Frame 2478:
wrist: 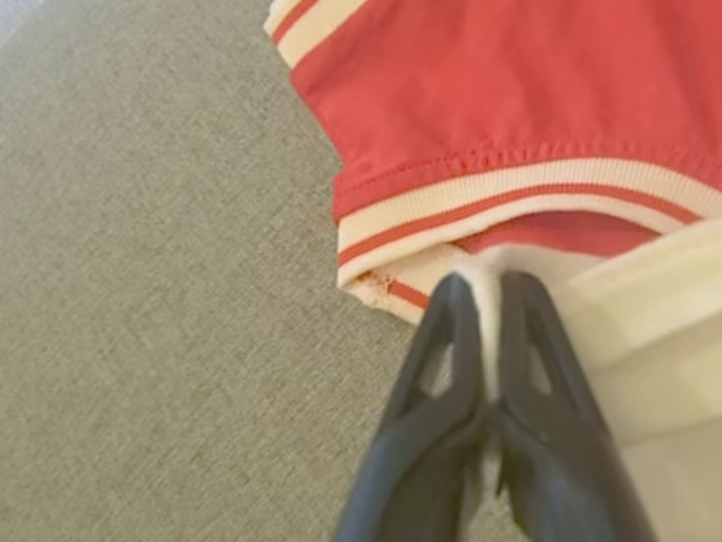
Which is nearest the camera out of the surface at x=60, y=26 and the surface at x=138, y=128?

the surface at x=138, y=128

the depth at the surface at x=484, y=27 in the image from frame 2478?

around 19.2 centimetres

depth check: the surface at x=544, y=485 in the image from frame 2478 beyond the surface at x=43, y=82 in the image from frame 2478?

nope

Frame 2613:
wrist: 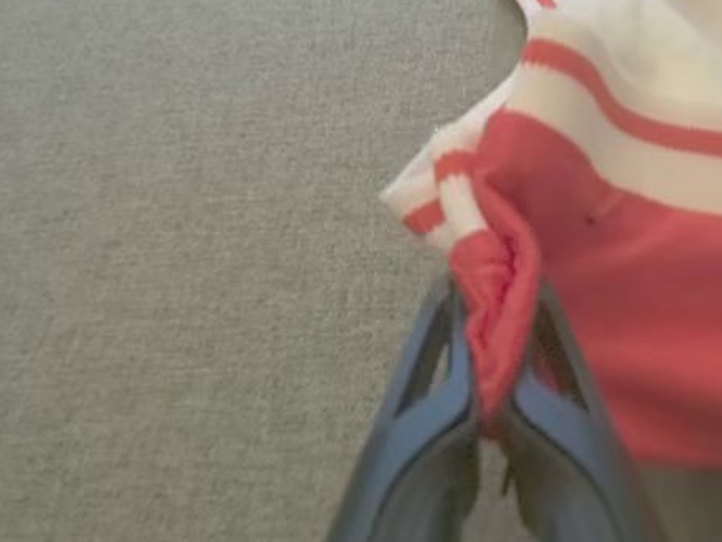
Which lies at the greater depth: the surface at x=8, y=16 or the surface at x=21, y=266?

the surface at x=8, y=16

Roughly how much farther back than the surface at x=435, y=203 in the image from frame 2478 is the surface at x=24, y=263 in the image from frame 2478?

around 8.7 centimetres

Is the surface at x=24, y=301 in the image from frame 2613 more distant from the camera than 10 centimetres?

yep

